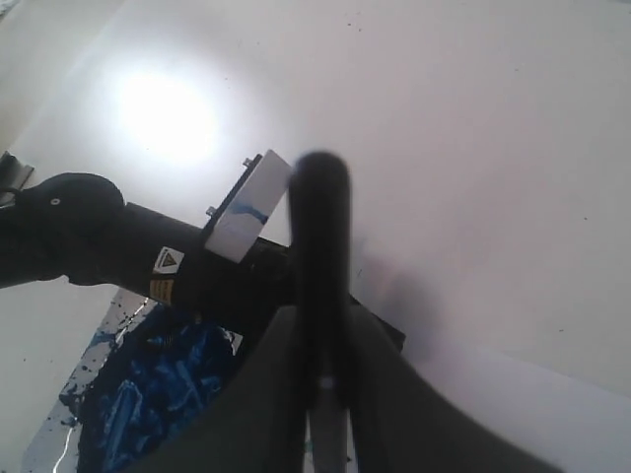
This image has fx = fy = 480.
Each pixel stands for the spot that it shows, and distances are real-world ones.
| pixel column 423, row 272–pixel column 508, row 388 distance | 0.093 m |
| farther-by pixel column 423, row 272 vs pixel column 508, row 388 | 0.064 m |
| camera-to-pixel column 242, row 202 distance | 0.265 m |
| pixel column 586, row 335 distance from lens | 0.269 m |
